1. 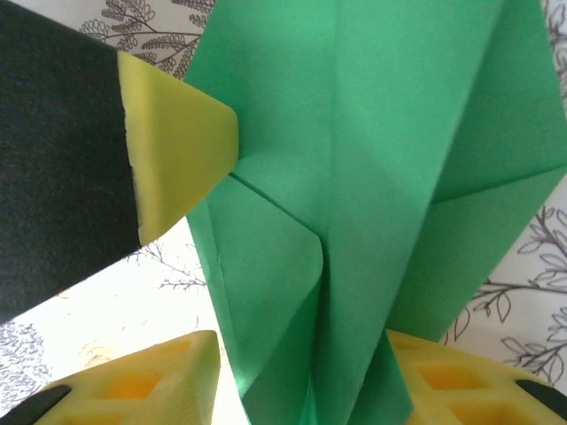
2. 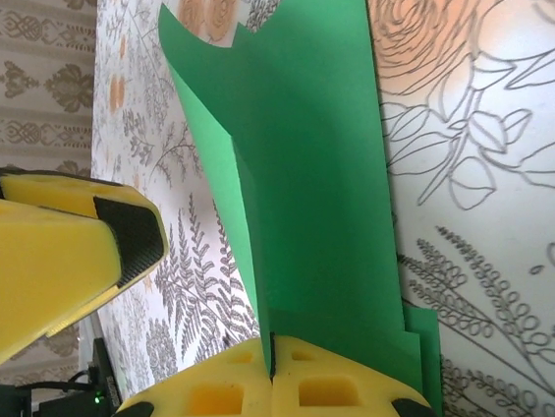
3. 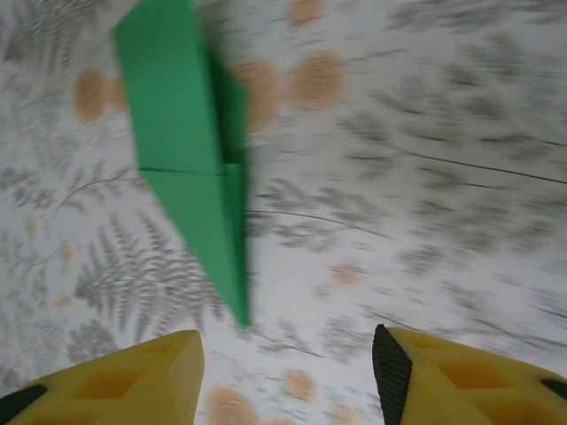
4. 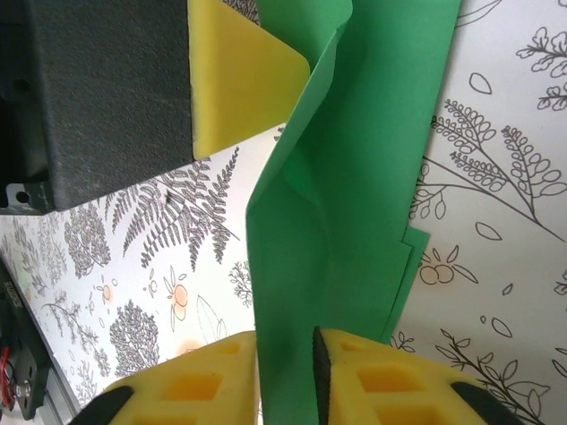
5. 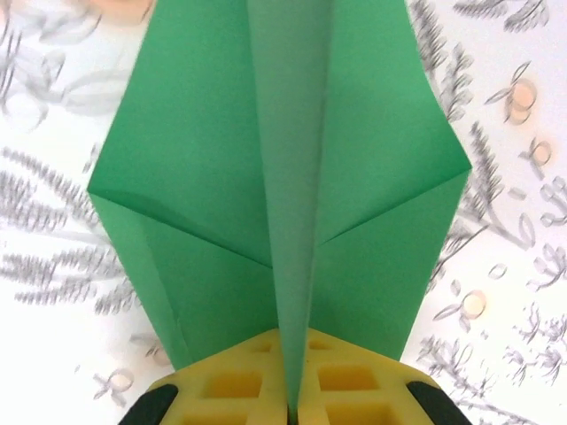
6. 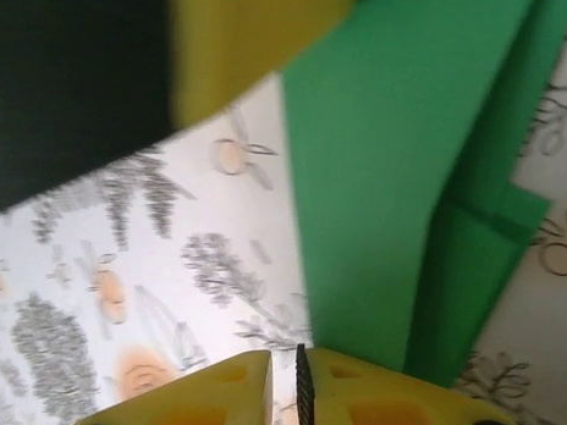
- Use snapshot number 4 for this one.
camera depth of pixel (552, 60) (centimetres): 7.7
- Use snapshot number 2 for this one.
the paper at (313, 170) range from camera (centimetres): 10.3
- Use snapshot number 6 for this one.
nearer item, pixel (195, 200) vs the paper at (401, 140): paper at (401, 140)
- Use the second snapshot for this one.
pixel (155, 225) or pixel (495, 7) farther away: pixel (155, 225)
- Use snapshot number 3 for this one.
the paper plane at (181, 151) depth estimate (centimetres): 19.8
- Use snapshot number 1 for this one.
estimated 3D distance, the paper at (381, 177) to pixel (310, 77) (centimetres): 3.6
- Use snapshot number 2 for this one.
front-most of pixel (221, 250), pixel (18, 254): pixel (18, 254)
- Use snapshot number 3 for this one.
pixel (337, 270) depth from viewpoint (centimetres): 17.4
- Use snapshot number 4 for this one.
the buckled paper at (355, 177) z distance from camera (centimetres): 10.7
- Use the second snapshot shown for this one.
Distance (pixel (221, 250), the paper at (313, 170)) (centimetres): 7.7
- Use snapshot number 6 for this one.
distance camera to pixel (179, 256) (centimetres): 12.0
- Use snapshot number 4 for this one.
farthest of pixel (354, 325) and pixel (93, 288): pixel (93, 288)
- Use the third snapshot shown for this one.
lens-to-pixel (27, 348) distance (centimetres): 33.1
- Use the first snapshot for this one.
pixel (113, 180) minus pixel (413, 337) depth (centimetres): -2.1
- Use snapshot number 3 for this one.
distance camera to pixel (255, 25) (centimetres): 18.9
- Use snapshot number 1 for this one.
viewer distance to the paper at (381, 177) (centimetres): 6.3
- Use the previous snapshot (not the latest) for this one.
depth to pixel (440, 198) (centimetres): 9.7
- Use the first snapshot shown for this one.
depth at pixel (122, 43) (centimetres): 10.8
